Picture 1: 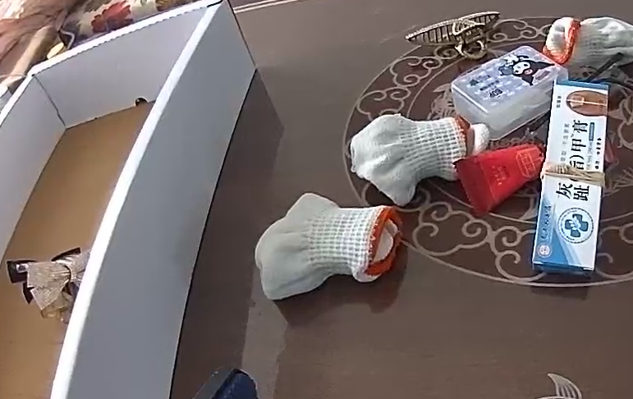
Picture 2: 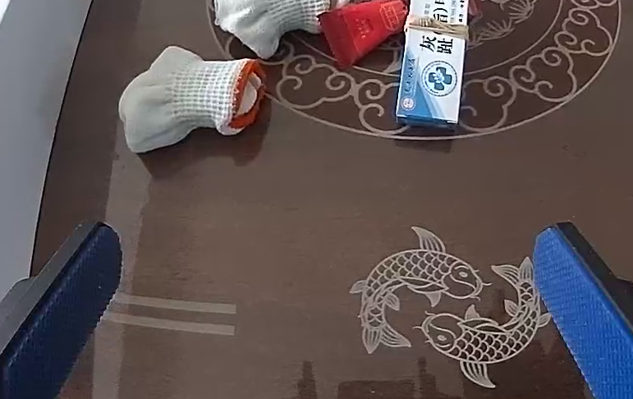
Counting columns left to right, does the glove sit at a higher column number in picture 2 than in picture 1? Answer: no
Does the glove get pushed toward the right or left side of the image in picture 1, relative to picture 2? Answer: right
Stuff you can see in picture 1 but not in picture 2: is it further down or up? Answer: up
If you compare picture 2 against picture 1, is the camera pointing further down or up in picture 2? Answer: down
